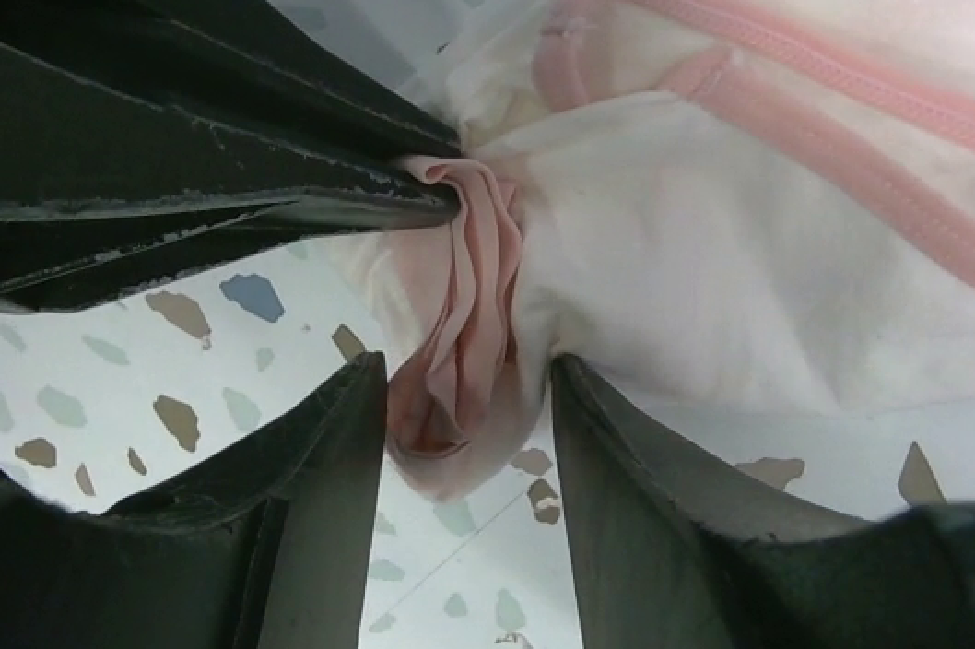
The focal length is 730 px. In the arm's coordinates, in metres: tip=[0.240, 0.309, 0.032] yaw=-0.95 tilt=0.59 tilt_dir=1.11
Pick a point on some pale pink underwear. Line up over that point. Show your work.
Pale pink underwear: pixel (443, 389)
Spot straight below the gripper: (464, 367)
Gap right in the picture ≈ -0.002 m
Gap up in the picture ≈ -0.001 m
Picture right, in the arm's axes = (cos(yaw), sin(yaw)) = (cos(-0.95), sin(-0.95)) = (0.582, -0.813)
Picture up, in the arm's axes = (-sin(yaw), cos(yaw)) = (0.813, 0.582)
Move = gap right * picture right + gap up * picture up = -0.002 * (0.582, -0.813) + (-0.001) * (0.813, 0.582) = (-0.002, 0.001) m
Target = tip + move = (0.240, 0.309) + (-0.002, 0.001) = (0.238, 0.310) m
Distance to move = sqrt((-0.002)^2 + 0.001^2) = 0.002 m
Lined up before moving (within 0.02 m)? 0.002 < 0.02, so yes
